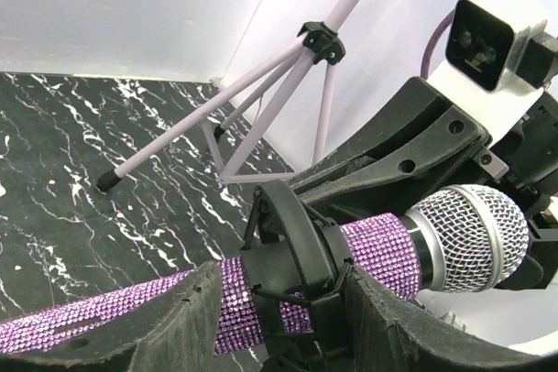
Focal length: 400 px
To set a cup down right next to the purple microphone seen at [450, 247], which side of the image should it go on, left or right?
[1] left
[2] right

2

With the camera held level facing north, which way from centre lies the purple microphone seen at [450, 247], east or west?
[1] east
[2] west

1

